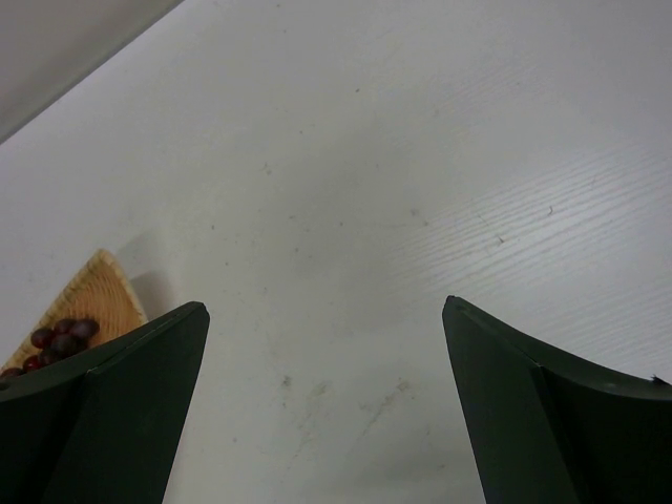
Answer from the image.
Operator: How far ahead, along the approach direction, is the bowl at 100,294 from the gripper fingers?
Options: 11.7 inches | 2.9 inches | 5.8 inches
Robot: 5.8 inches
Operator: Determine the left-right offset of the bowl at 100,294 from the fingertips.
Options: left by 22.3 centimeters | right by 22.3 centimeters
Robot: left by 22.3 centimeters
